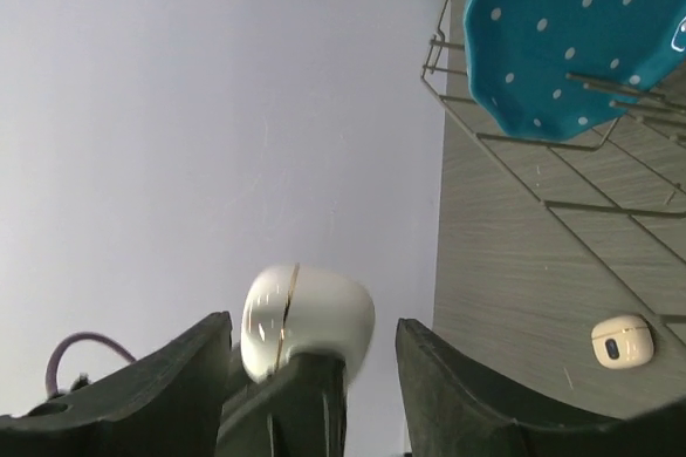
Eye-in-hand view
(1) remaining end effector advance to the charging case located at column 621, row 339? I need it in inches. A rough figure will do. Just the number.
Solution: 5
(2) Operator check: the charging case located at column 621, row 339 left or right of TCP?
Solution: right
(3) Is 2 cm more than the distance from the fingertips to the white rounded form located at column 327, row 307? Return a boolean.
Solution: True
